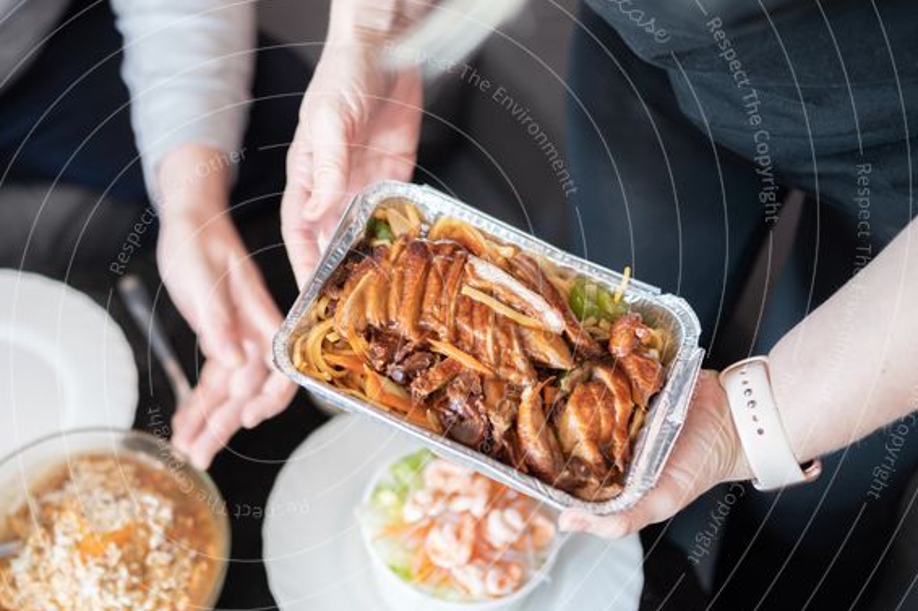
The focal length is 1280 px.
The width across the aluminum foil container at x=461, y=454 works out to 5.3 inches.
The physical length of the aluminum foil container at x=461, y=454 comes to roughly 9.0 inches.
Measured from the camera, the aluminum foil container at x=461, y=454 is 28.5 inches away.
